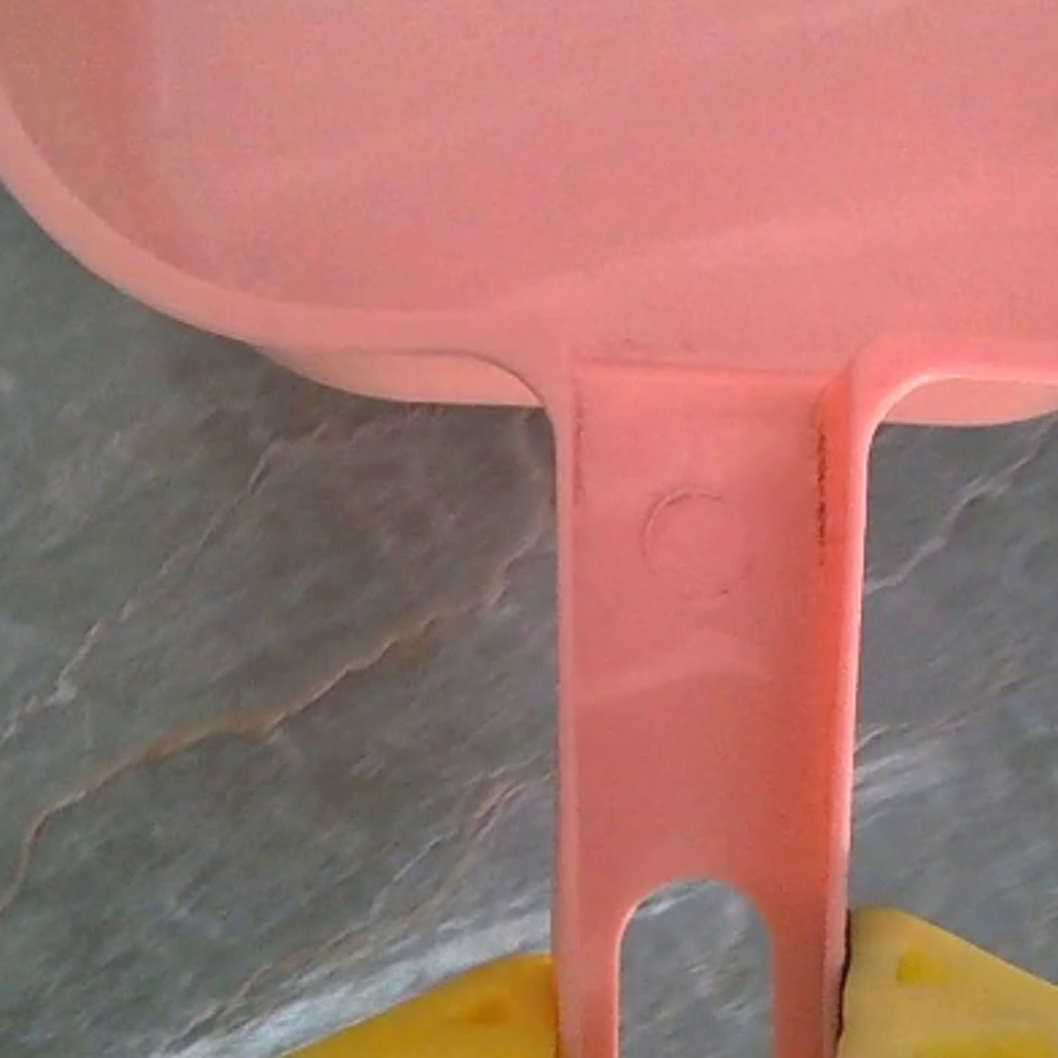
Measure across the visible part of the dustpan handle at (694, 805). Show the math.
Physical size ≈ 2.3 cm
Opposite edges: (562, 805), (848, 805)
Size in the image = 848 - 562 = 286 px
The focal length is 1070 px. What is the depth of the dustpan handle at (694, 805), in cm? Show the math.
Depth = focal length × physical size / size in the image = 1070 × 2.3 / 286 = 8.6 cm
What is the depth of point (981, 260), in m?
0.120
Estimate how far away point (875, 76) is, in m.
0.121
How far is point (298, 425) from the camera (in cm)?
17.3
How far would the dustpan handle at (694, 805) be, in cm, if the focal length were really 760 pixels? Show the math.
Depth = focal length × physical size / size in the image = 760 × 2.3 / 286 = 6.1 cm
